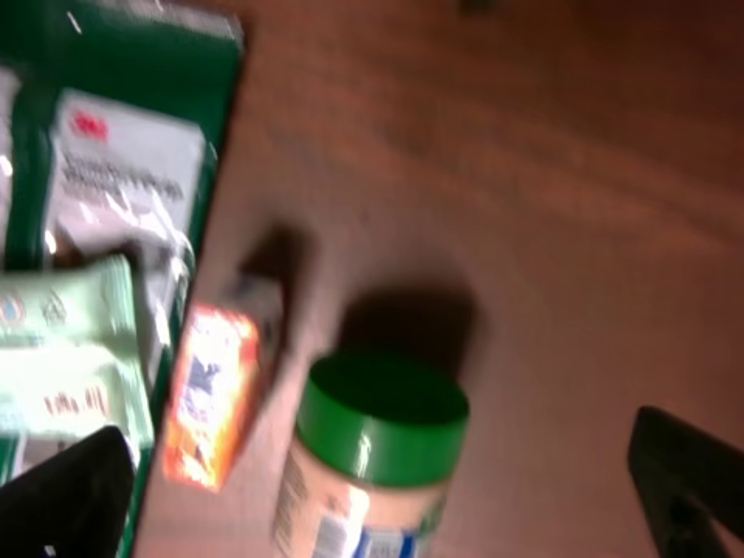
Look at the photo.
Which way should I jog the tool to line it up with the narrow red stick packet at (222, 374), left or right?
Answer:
left
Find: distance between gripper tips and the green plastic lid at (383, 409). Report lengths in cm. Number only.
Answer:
8.4
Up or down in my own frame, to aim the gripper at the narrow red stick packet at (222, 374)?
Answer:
down
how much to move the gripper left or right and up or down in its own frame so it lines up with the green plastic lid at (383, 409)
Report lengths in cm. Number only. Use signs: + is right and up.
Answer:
[0.5, -4.6]
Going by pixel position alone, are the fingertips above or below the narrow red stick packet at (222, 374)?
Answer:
below
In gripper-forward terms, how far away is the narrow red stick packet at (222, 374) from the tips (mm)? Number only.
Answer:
81
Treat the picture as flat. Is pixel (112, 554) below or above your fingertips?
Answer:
below
